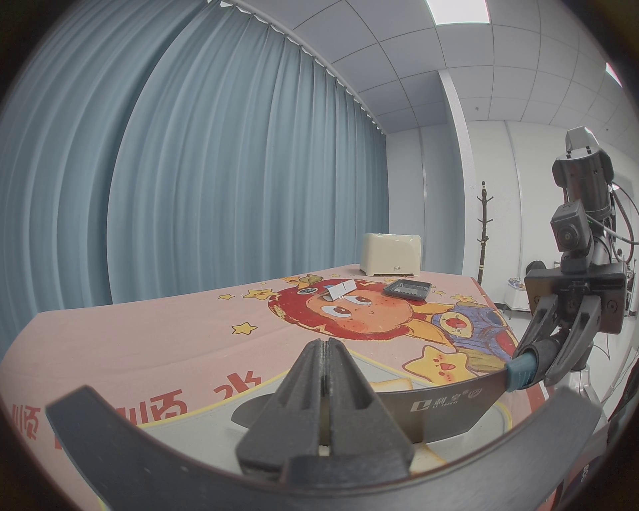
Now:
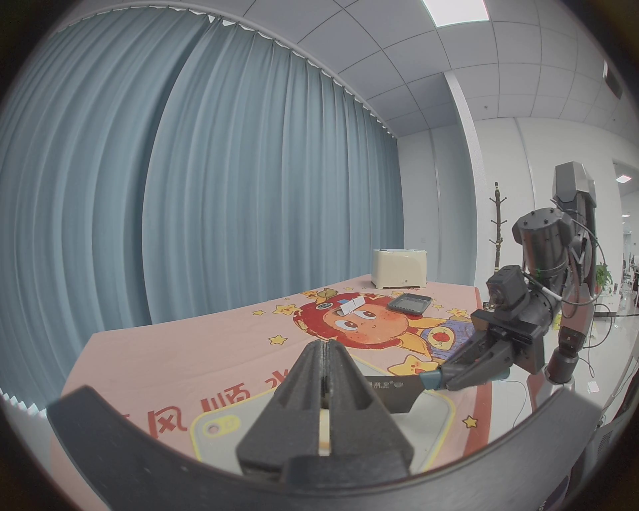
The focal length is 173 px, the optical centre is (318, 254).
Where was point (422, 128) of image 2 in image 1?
[412, 126]
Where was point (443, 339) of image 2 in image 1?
[460, 325]
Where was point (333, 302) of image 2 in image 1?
[319, 288]
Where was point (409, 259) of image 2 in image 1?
[403, 244]
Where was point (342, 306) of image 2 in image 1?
[330, 291]
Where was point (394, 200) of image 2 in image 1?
[381, 196]
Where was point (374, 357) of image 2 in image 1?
[380, 350]
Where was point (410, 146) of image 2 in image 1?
[399, 143]
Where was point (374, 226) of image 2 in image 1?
[360, 220]
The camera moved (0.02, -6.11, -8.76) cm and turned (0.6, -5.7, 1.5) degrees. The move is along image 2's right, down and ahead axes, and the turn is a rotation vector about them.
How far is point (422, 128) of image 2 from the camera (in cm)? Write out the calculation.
Match in image 1: (412, 126)
Lens distortion: too large to triangulate
Estimated depth ≈ 228.0 cm
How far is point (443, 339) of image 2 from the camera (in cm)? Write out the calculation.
Match in image 1: (460, 325)
Lens distortion: too large to triangulate
Estimated depth ≈ 28.6 cm
